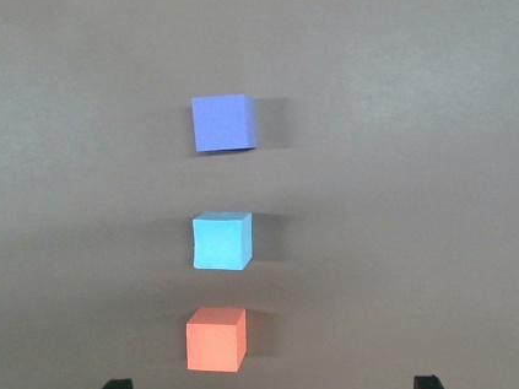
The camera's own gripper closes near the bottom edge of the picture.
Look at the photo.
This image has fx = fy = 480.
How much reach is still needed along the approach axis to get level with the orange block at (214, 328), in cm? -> Around 39.4 centimetres forward.
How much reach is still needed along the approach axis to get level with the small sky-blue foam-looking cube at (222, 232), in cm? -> Around 37.9 centimetres forward.
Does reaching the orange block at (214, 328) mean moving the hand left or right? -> I'd say left.
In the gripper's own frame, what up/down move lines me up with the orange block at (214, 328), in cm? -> Move the gripper 12.5 centimetres down.
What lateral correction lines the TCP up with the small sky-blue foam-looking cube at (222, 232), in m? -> 0.080 metres to the left, approximately.
